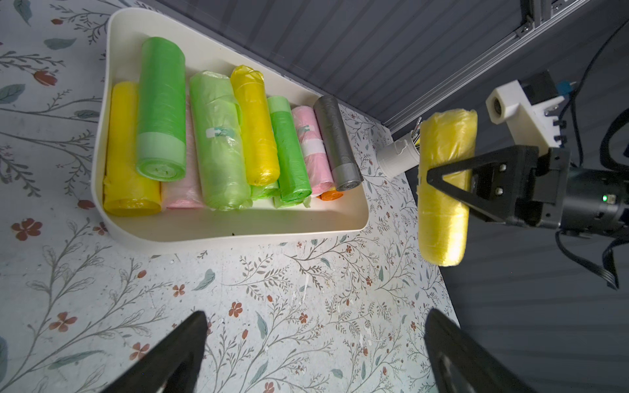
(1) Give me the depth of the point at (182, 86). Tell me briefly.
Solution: Approximately 24.3 cm.
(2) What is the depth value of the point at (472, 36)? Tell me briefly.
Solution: About 57.7 cm.
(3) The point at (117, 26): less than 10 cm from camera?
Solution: no
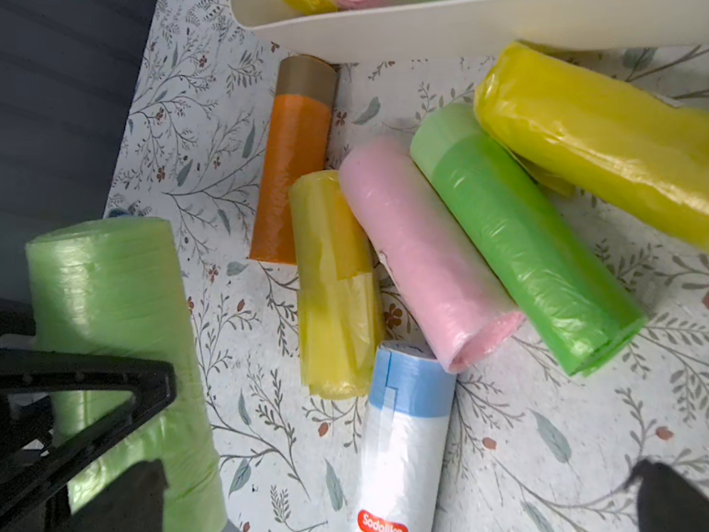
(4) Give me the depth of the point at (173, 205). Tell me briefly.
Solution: Approximately 52.9 cm.
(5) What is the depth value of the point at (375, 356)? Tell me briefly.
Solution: About 28.4 cm.
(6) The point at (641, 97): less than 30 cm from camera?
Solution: yes
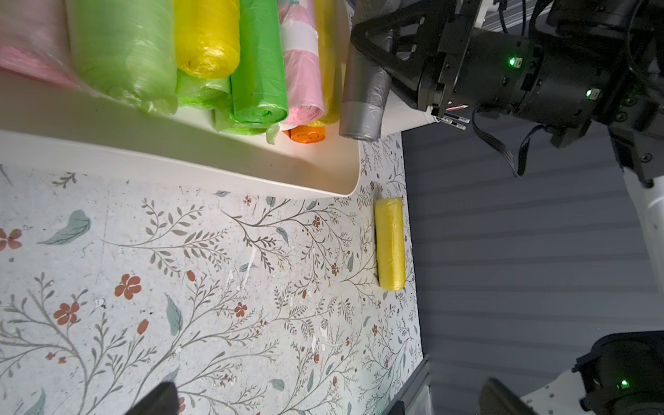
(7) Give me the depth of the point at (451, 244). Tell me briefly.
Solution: Approximately 74.7 cm.
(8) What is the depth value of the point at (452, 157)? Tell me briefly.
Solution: About 75.6 cm.
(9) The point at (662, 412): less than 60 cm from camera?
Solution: yes
